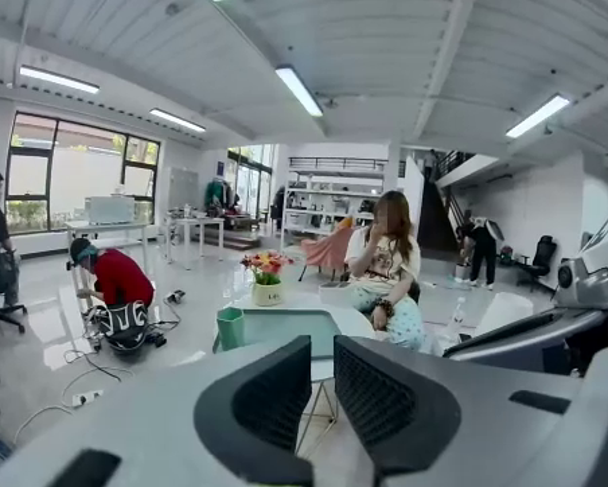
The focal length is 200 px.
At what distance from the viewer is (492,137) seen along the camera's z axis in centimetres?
266.0

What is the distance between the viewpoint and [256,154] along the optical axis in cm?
507.7

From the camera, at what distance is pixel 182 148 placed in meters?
4.541

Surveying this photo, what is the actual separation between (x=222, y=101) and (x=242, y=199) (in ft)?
8.564

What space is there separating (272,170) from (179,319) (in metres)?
4.400

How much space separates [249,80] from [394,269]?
309.3 centimetres

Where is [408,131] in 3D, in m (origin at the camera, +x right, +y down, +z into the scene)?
(2.031, -2.232, 3.396)

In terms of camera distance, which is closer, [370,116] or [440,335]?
[440,335]

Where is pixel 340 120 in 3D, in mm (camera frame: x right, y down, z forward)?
(677, -2355, 3470)

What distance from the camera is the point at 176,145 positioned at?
4387 millimetres

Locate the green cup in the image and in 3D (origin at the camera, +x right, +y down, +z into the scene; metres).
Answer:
(230, 326), at (-0.164, 0.183, 0.426)

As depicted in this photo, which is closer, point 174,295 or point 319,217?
point 174,295

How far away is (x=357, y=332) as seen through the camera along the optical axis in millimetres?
564

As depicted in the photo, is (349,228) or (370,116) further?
(370,116)

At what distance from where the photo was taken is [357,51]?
1.673 m

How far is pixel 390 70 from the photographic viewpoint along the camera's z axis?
73.84 inches

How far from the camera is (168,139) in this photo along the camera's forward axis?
4061mm

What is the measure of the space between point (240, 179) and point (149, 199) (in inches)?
91.60
